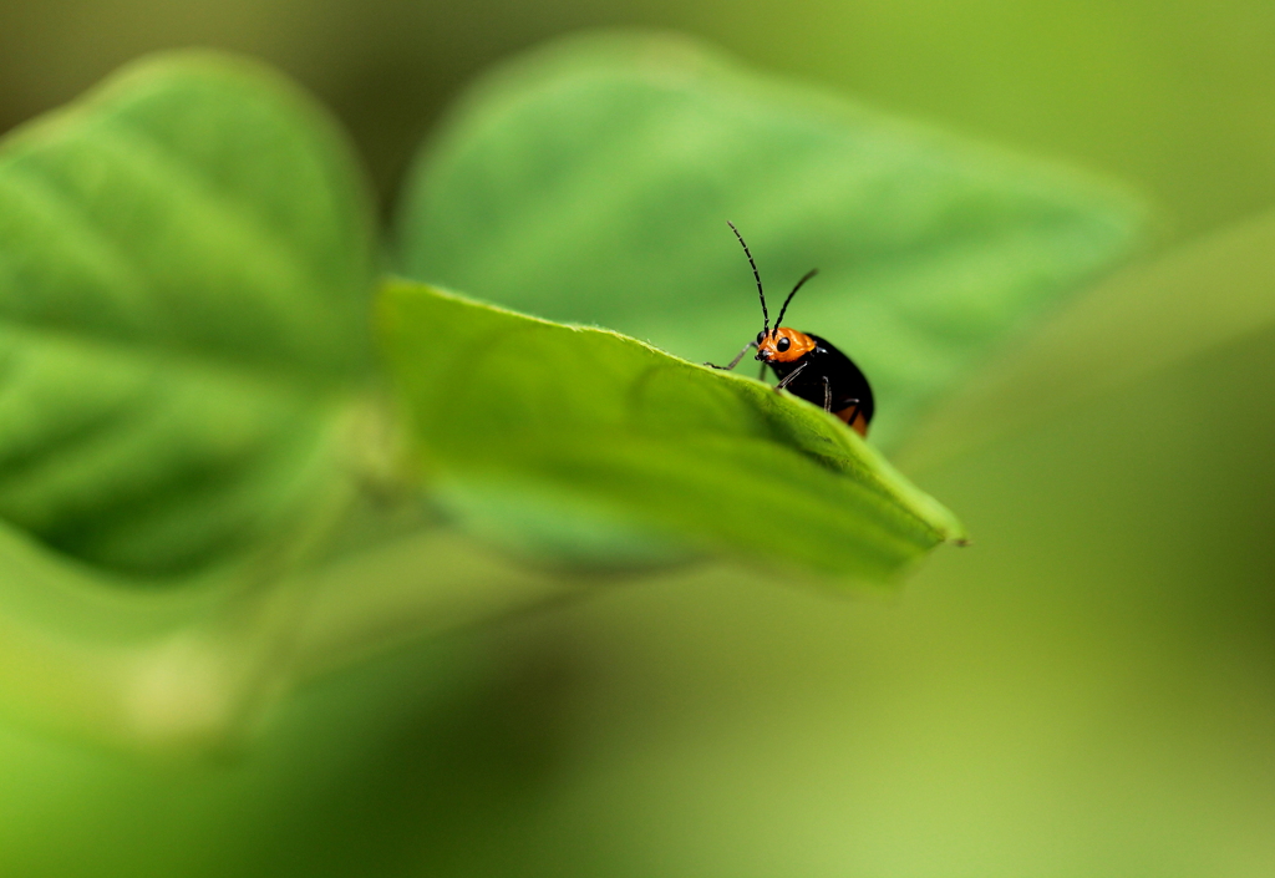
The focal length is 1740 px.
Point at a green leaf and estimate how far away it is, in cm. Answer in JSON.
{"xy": [766, 162], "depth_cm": 7.8}
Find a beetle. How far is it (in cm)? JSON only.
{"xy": [808, 363], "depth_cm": 7.8}
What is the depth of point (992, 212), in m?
0.07
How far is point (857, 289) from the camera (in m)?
0.08
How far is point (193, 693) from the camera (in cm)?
8.1
